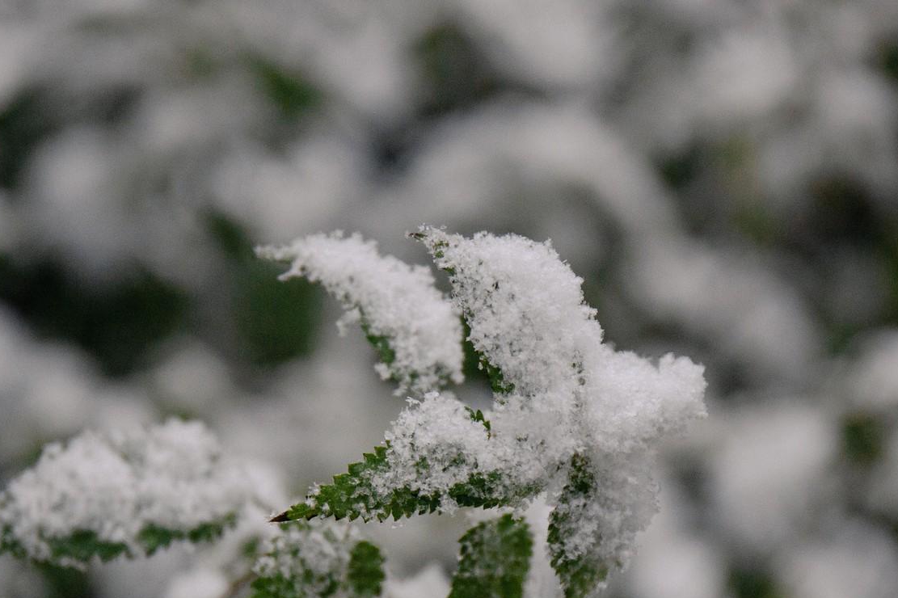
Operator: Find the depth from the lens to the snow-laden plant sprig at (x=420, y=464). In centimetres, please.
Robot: 25.7cm
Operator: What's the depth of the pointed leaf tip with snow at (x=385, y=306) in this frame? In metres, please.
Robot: 0.285m
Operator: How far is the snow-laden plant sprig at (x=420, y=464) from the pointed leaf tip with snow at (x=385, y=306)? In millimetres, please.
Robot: 40mm
